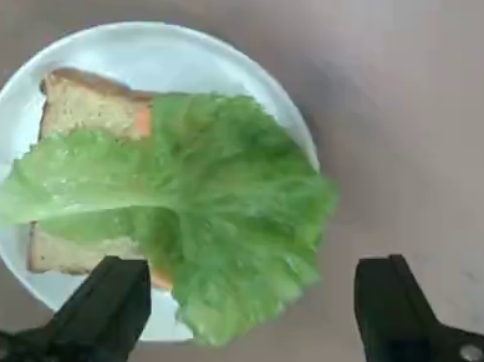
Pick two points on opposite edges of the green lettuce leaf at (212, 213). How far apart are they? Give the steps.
True size ~ 14.8 cm
Endpoints: (59, 132), (316, 268)
Size in pixels = sqrt((316 - 59)**2 + (268 - 132)**2) = 291 px
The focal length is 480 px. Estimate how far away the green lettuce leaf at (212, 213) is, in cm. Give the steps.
Depth = focal length * true size / size in pixels = 480 * 14.8 / 291 = 24.4 cm
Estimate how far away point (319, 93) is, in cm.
27.0
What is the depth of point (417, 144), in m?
0.28
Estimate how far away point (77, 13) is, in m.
0.26
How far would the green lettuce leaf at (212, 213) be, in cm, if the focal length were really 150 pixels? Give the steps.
Depth = focal length * true size / size in pixels = 150 * 14.8 / 291 = 7.6 cm
